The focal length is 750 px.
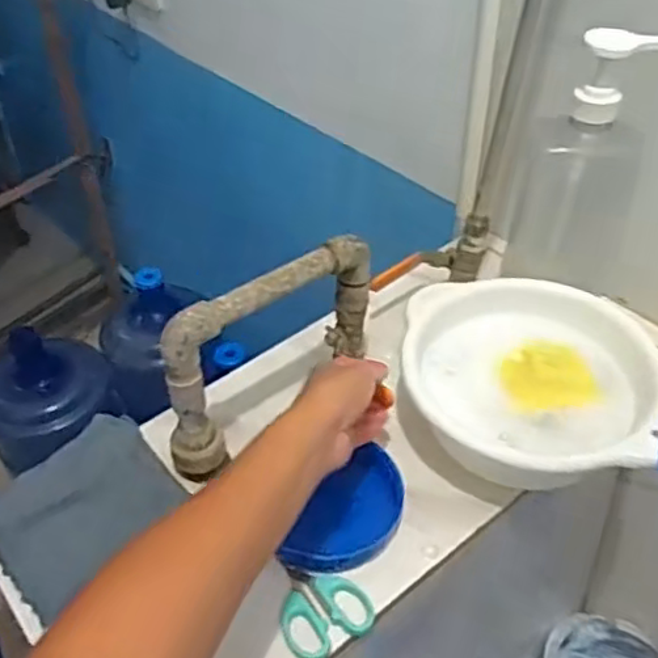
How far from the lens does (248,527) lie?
0.409 metres

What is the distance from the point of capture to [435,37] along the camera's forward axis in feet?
3.114

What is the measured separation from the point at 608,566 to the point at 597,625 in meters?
0.069

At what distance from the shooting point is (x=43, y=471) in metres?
0.611

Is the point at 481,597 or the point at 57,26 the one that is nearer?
the point at 481,597

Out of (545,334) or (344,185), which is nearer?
(545,334)

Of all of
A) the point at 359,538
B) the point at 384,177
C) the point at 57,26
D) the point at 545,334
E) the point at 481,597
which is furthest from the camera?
the point at 57,26

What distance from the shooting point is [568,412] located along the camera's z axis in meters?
0.632

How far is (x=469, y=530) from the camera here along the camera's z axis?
2.009 feet

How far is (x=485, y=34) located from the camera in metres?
0.757

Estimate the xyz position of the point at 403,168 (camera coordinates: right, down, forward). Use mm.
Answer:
(100, -222, 1047)

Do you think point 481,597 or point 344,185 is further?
point 344,185

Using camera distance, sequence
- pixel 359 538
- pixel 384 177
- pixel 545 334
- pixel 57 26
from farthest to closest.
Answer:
pixel 57 26
pixel 384 177
pixel 545 334
pixel 359 538

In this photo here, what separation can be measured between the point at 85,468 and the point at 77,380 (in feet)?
2.677

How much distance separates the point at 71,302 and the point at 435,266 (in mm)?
1478

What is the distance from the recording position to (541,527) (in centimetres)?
92.0

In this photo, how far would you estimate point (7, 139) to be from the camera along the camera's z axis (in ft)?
7.593

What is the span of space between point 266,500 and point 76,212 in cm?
170.6

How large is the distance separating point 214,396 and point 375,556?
215 mm

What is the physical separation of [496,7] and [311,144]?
506 millimetres

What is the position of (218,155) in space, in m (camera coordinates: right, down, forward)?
(-0.211, -0.328, 1.403)

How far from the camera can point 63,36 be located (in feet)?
5.233

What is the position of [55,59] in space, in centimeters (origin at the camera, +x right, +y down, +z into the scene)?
(-61.2, -60.3, 163.1)
